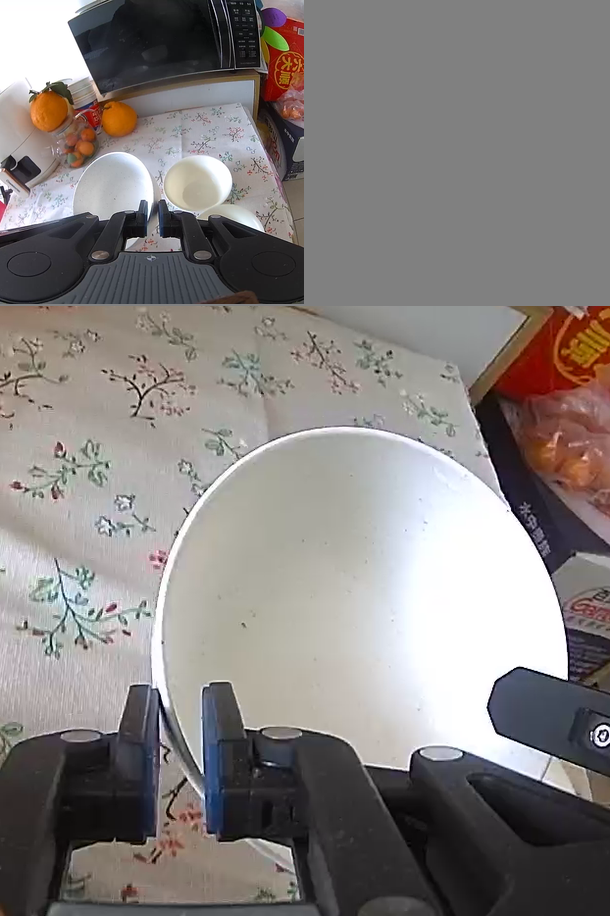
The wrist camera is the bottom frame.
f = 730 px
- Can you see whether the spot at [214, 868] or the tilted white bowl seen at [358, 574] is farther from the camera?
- the spot at [214, 868]
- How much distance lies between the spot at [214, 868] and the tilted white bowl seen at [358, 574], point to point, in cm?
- 13.7 cm
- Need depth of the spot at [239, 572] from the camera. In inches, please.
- 7.2 in
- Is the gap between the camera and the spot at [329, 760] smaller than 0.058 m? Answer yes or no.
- no
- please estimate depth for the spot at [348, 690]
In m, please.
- 0.201 m
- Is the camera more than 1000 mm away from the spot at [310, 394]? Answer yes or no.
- no
